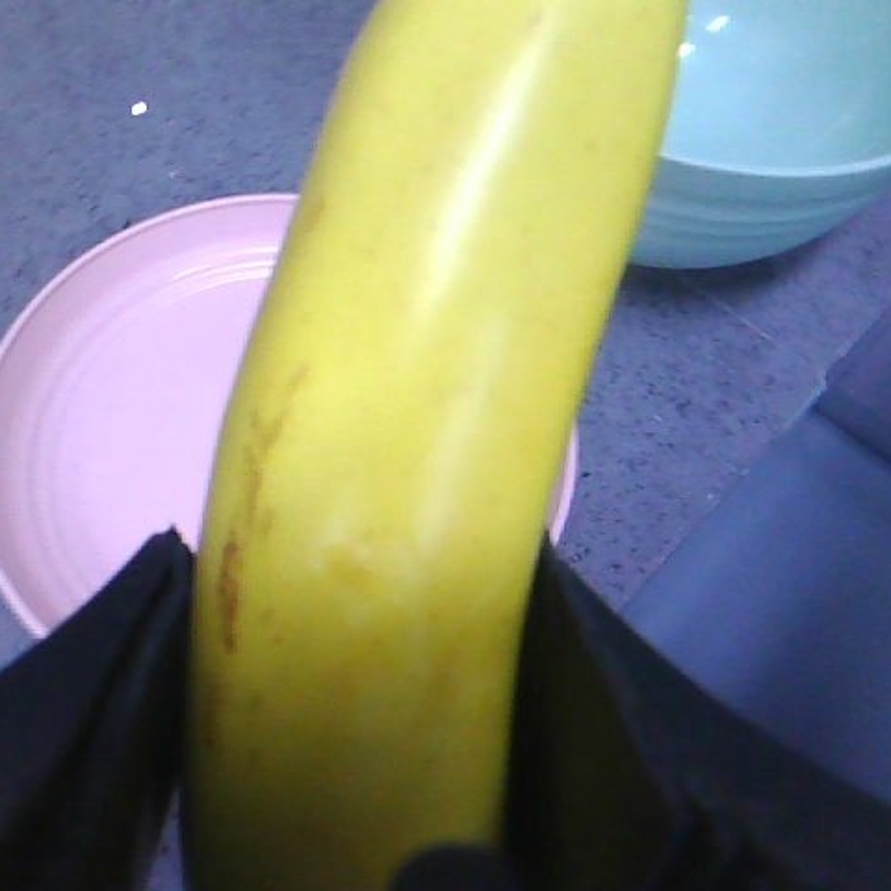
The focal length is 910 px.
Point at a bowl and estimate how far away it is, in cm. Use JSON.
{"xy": [806, 103], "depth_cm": 38.9}
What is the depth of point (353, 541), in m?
0.088
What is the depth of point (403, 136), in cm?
9.0
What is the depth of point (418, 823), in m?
0.091
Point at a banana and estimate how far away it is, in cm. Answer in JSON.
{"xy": [424, 344], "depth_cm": 8.8}
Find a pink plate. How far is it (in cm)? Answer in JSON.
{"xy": [106, 385], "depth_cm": 32.9}
